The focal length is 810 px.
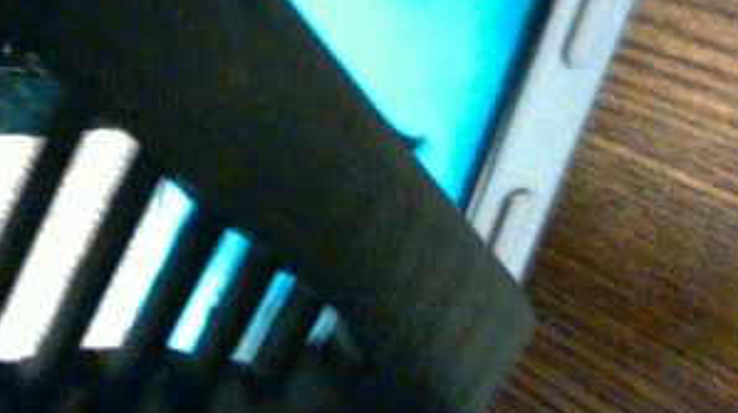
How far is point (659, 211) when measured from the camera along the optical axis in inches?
3.70

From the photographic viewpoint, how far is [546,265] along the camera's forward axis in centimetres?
10.3

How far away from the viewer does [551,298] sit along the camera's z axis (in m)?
0.103

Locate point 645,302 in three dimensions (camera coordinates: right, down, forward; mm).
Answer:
(30, 10, 97)

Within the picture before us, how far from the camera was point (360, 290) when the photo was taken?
0.049m

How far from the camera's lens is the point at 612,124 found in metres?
0.095

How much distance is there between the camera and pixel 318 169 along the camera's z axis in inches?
1.61

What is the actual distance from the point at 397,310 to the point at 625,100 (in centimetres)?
5.3

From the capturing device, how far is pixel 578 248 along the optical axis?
0.100 meters

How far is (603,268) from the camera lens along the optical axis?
99 mm

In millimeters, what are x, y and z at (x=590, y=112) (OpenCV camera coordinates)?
(25, -11, 95)

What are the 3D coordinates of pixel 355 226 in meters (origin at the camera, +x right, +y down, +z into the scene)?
(-0.001, 0.001, 0.045)

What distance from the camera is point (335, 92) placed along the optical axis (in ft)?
0.127
